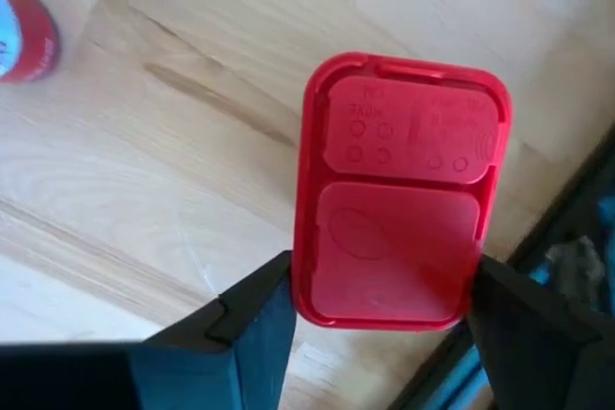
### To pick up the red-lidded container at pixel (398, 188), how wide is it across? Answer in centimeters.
4.6 centimeters.

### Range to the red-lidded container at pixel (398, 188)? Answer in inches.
3.4 inches.

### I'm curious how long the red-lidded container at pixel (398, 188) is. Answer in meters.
0.065 meters.

